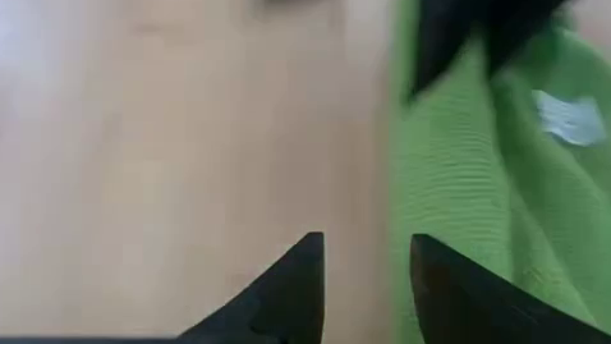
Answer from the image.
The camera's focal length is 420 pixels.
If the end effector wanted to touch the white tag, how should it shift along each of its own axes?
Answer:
Travel 8.9 cm right, 2.2 cm up and 7.0 cm forward.
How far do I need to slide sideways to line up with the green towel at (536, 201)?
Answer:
Probably 6.5 cm right.
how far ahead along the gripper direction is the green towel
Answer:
It's 4.2 cm.
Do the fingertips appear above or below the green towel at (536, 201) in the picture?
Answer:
In the picture, the fingertips are below the green towel at (536, 201).
